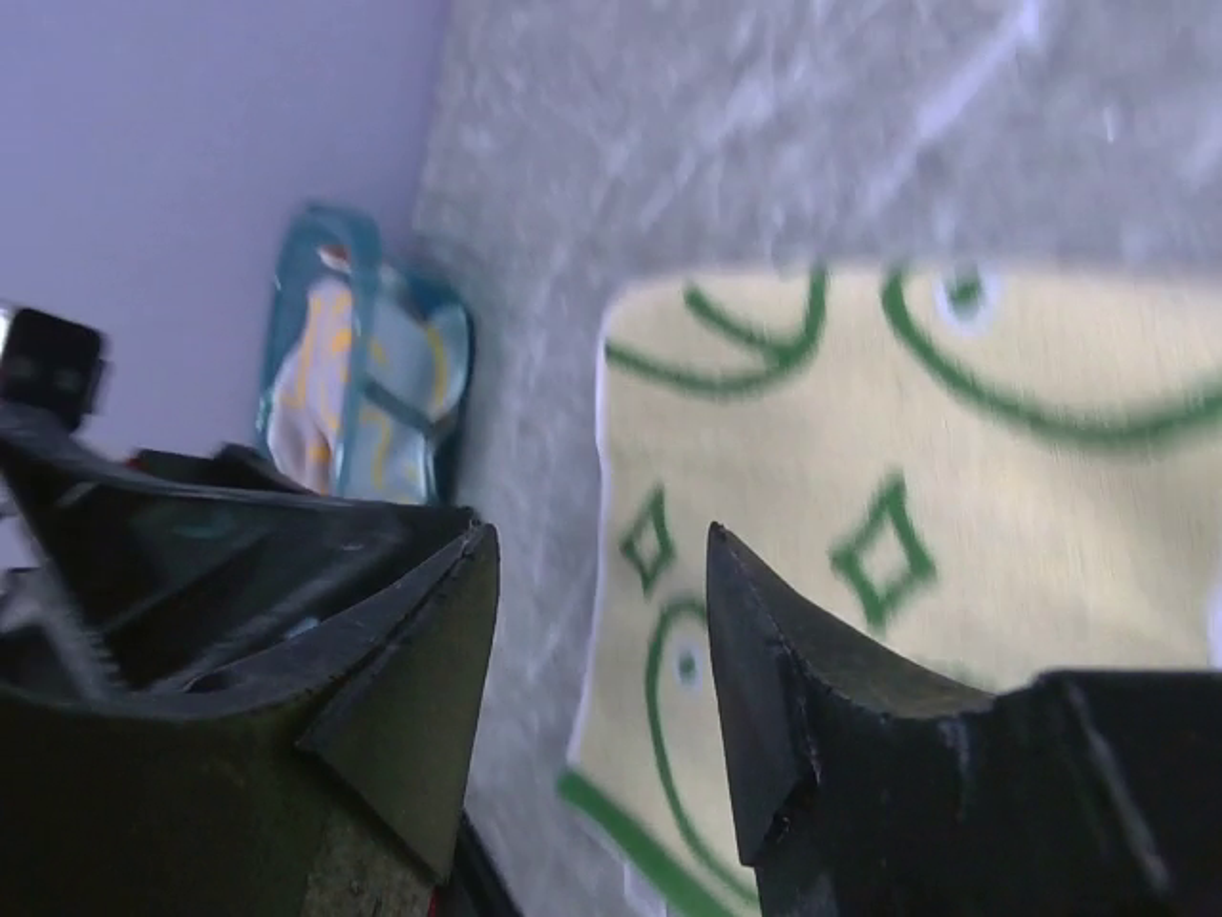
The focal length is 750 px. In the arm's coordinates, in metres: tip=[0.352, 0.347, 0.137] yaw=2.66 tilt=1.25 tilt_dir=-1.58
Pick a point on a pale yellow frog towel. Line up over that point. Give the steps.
Pale yellow frog towel: pixel (974, 457)
Spot straight below the gripper: (936, 549)
Gap right in the picture ≈ 0.011 m
Gap up in the picture ≈ 0.026 m
Picture right, in the arm's axes = (cos(yaw), sin(yaw)) = (cos(2.66), sin(2.66)) = (-0.886, 0.463)
Picture up, in the arm's axes = (-sin(yaw), cos(yaw)) = (-0.463, -0.886)
Move = gap right × picture right + gap up × picture up = 0.011 × (-0.886, 0.463) + 0.026 × (-0.463, -0.886) = (-0.022, -0.018) m
New position = tip + move = (0.352, 0.347) + (-0.022, -0.018) = (0.330, 0.329) m
Distance to move = √((-0.022)² + (-0.018)²) = 0.028 m
Lined up before moving (within 0.02 m)? 0.028 ≥ 0.02, so no
